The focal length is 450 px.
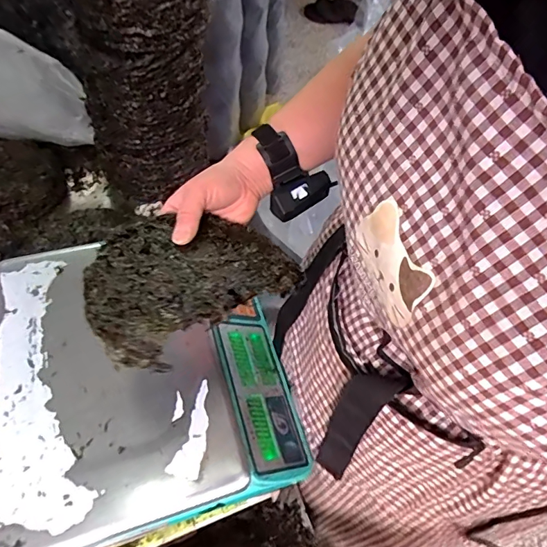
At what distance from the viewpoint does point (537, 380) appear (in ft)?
0.623

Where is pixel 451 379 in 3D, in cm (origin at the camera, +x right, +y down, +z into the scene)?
(8.9, 5.2, 22.8)

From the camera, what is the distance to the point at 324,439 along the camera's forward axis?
463 mm

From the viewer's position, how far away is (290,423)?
0.541 metres

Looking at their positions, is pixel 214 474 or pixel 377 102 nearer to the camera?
pixel 377 102

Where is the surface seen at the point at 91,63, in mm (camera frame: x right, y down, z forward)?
(-274, -318, 651)

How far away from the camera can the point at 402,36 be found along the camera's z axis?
0.759 ft

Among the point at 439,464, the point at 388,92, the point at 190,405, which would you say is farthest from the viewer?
the point at 190,405

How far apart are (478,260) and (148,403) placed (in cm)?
37.4

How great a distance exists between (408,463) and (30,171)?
775mm

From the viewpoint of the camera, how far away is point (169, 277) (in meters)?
0.400

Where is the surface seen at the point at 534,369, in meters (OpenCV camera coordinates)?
(0.109, 0.039, 0.190)

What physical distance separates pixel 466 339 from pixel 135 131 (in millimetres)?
675

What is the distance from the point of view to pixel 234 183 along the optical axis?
0.461 metres

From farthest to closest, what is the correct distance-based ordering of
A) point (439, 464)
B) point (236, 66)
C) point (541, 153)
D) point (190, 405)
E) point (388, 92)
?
point (236, 66)
point (190, 405)
point (439, 464)
point (388, 92)
point (541, 153)

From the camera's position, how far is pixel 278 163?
47.1 cm

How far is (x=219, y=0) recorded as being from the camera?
1.162 m

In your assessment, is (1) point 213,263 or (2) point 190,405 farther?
(2) point 190,405

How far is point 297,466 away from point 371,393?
0.203 metres

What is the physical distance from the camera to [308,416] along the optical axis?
1.595 feet

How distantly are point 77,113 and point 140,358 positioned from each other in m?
0.685

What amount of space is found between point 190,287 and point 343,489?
0.921ft

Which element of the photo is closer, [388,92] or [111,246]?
[388,92]
